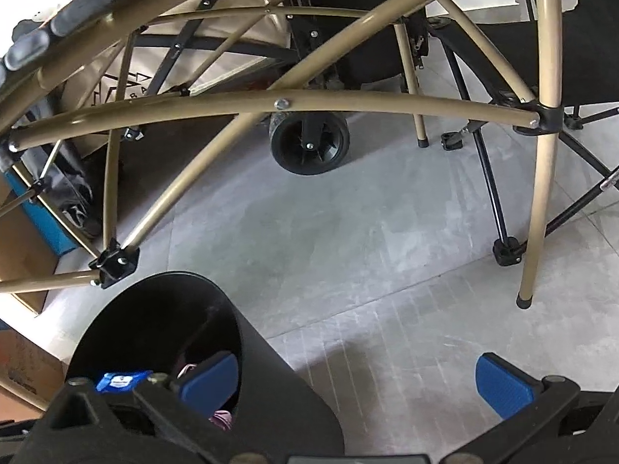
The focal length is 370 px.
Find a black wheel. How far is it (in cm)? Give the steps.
Pixel: (289, 152)
Opposite edges: (270, 143), (349, 143)
Span in pixels = 349 − 270 = 79 px
True span ≈ 16.1 cm
Depth = focal length × true span / span in pixels = 370 × 16.1 / 79 = 75.4 cm
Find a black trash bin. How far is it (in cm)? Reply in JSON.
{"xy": [172, 319], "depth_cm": 34.5}
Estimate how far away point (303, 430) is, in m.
0.30
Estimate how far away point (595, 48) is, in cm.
38.1
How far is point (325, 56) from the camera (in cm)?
20.1
